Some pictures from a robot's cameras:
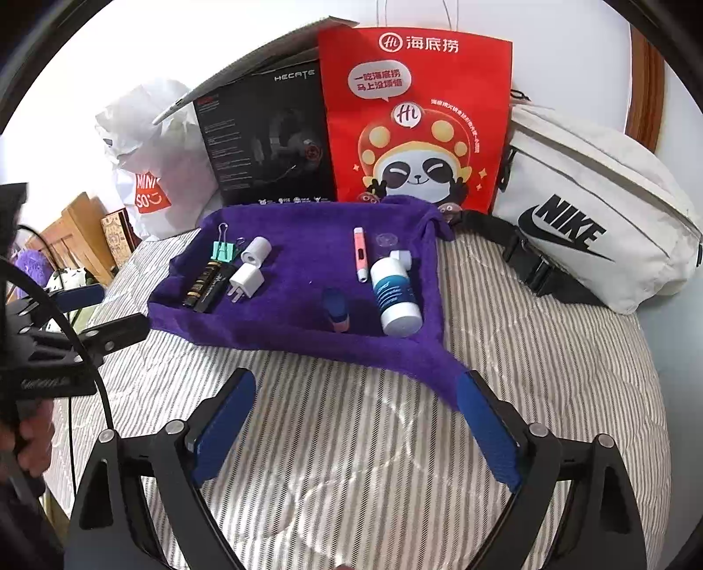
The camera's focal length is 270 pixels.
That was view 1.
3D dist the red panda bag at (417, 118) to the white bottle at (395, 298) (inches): 8.9
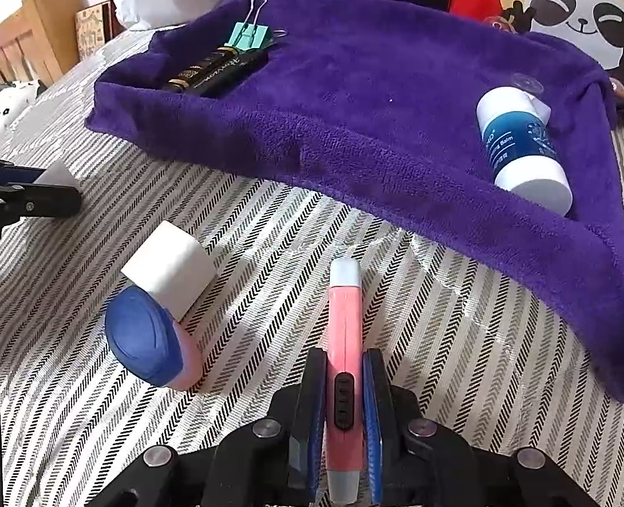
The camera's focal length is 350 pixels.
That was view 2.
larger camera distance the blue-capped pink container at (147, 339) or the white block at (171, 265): white block
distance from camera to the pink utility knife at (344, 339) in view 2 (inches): 4.6
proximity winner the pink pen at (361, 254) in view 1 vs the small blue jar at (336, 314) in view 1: small blue jar
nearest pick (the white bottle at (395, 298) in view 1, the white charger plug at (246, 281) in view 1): white bottle
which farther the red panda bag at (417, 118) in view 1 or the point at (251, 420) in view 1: red panda bag at (417, 118) in view 1
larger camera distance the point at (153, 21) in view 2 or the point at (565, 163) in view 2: point at (153, 21) in view 2
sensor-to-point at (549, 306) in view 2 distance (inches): 5.0
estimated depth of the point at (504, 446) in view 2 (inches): 3.9
